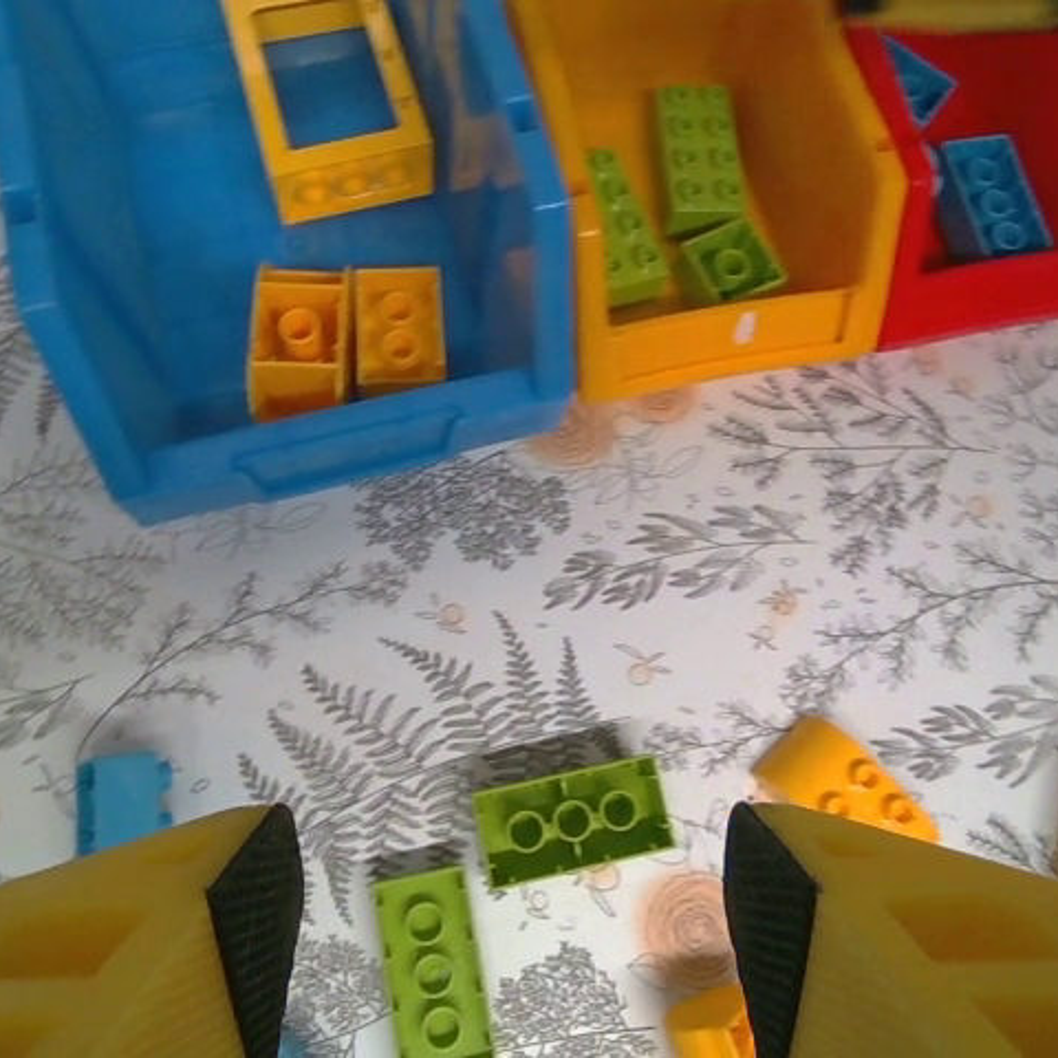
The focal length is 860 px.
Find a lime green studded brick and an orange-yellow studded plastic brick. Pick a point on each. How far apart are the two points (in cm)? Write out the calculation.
Lime green studded brick: pixel (702, 170), depth ≈ 35.9 cm
Orange-yellow studded plastic brick: pixel (369, 170), depth ≈ 33.9 cm
Offset in the image plane ≈ 13.7 cm
Depth offset = 35.9 - 33.9 = 2.0 cm
Straight-line distance = √(offset in the image plane² + depth offset²) = √(13.7² + 2.0²) = 13.8 cm
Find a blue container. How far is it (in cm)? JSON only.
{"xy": [133, 188], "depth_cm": 35.5}
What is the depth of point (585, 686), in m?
0.318
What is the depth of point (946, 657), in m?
0.333
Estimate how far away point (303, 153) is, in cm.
32.8
